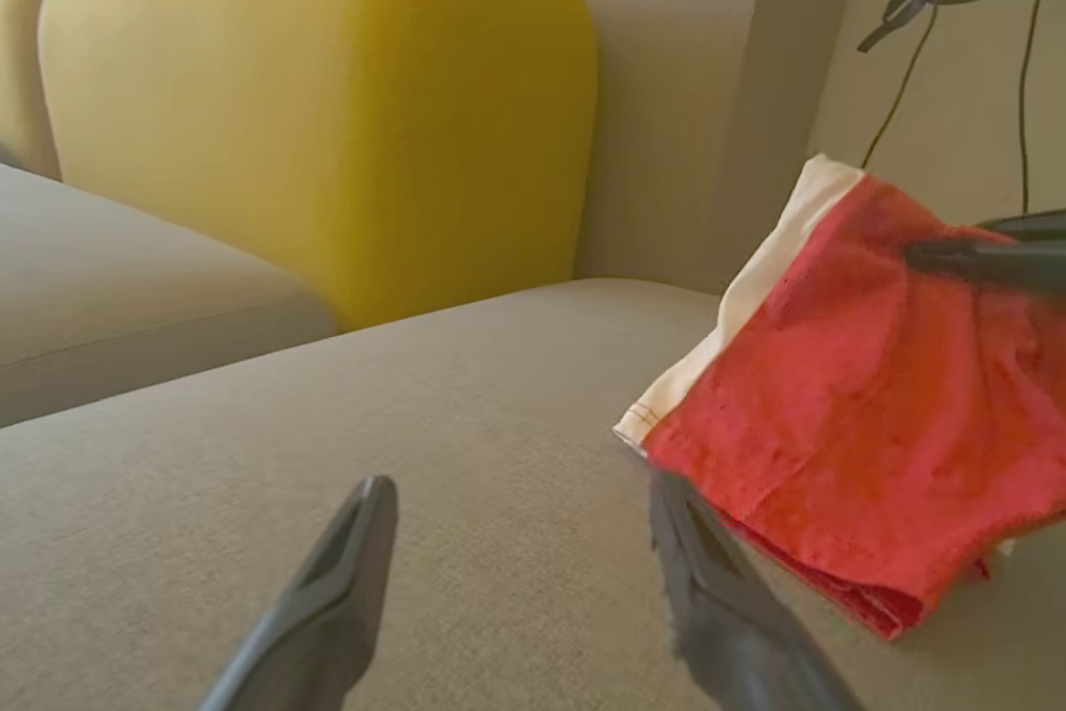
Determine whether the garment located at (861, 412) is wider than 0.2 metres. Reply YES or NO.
NO
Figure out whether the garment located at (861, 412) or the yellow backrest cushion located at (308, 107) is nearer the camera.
Should be the garment.
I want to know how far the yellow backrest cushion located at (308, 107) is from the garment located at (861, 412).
Estimated: 23.5 inches.
